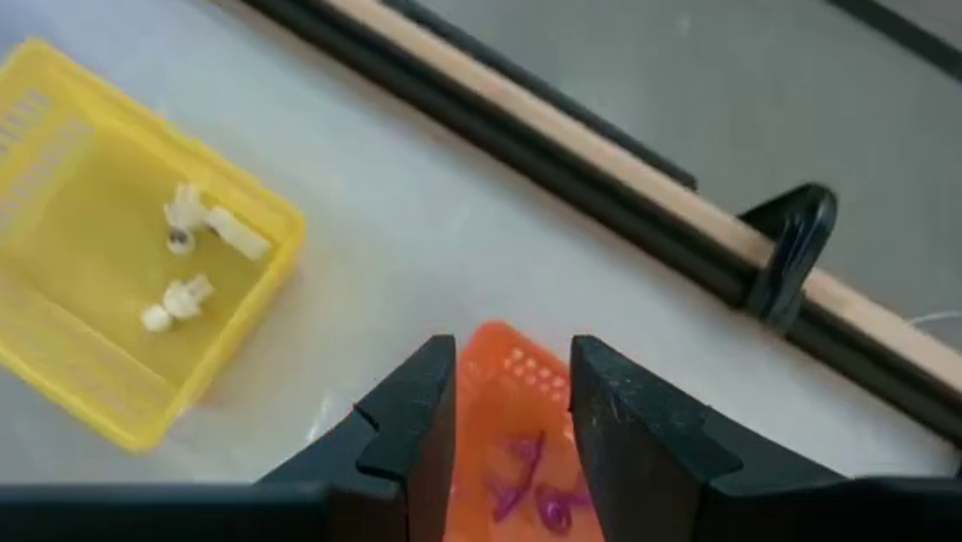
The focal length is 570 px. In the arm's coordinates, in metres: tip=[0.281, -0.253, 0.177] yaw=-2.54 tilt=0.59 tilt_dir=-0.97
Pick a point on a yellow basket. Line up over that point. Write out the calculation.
Yellow basket: pixel (50, 169)
Spot straight below the gripper: (493, 393)
Offset right in the image: about -0.216 m
Offset up in the image: about 0.106 m
Image right, in the arm's axes = (cos(yaw), sin(yaw)) = (cos(-2.54), sin(-2.54)) = (-0.824, -0.566)
Image up, in the arm's axes = (-sin(yaw), cos(yaw)) = (0.566, -0.824)
Move = offset right * image right + offset up * image up = -0.216 * (-0.824, -0.566) + 0.106 * (0.566, -0.824) = (0.238, 0.035) m
New position = tip + move = (0.281, -0.253) + (0.238, 0.035) = (0.519, -0.218) m
Distance to move = sqrt(0.238^2 + 0.035^2) = 0.241 m
Lined up already (within 0.02 m)? 0.241 >= 0.02, so no
